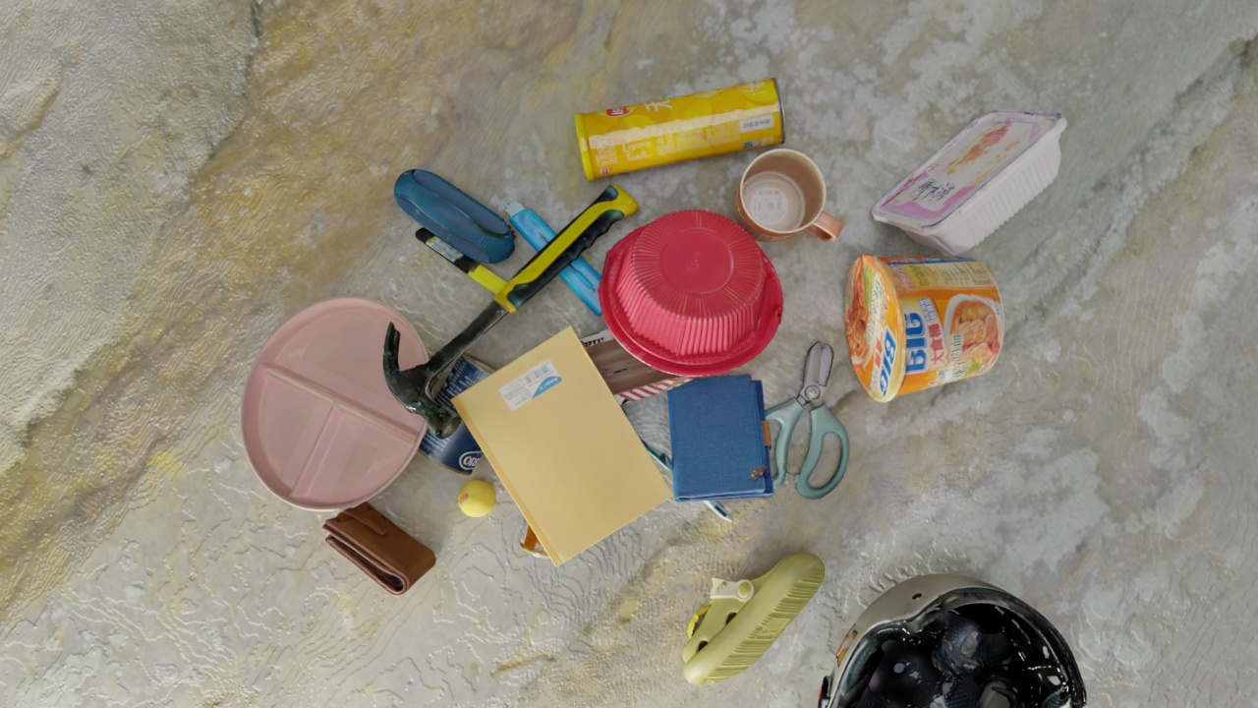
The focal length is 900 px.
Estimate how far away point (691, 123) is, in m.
0.908
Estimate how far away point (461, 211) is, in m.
0.924
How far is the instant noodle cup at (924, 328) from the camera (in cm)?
91.0
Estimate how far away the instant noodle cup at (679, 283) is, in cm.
91.0
